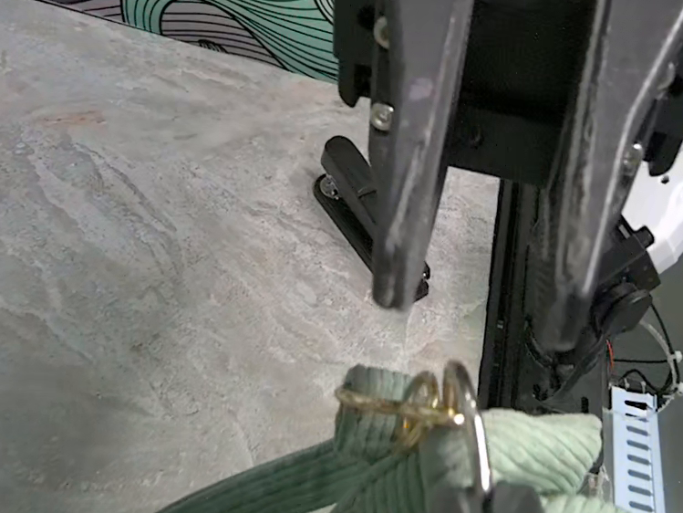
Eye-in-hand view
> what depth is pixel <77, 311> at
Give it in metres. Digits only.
0.507
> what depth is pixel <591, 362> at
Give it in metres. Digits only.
0.478
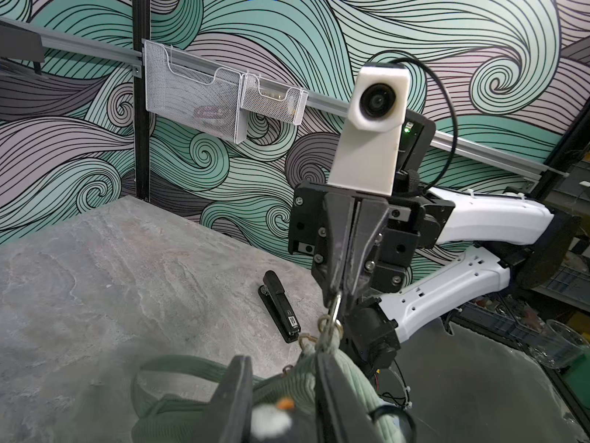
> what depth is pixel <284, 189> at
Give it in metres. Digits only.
0.726
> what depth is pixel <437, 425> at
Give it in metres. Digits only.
0.451
